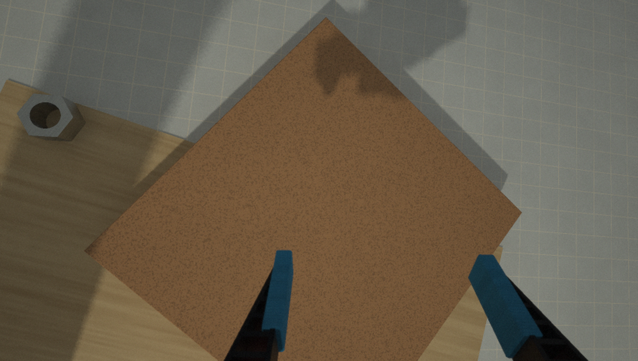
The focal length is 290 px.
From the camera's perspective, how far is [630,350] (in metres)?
0.328

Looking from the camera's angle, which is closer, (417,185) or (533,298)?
(417,185)

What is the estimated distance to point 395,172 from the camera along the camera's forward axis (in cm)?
25.1

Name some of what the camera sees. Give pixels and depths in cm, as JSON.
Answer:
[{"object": "box", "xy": [318, 198], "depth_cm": 23.6}, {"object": "nut", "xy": [41, 112], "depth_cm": 22.9}]

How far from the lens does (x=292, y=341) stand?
22.4 centimetres

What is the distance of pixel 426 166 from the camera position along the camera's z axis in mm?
257

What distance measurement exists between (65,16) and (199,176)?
0.602 feet

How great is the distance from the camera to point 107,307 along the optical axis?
23.4 cm

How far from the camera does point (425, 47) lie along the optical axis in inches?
12.13

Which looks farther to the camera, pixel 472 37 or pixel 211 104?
pixel 472 37

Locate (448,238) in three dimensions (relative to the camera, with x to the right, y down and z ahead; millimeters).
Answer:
(113, 50, 256)

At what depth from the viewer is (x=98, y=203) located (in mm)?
238

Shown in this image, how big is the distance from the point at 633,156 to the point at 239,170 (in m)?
0.455

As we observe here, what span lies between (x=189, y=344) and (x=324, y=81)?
247mm

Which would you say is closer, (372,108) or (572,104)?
(372,108)

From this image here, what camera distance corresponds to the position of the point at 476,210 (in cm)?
26.3

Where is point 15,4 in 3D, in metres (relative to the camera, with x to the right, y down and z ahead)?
(-0.248, -0.144, 0.239)

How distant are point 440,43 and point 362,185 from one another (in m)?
0.190
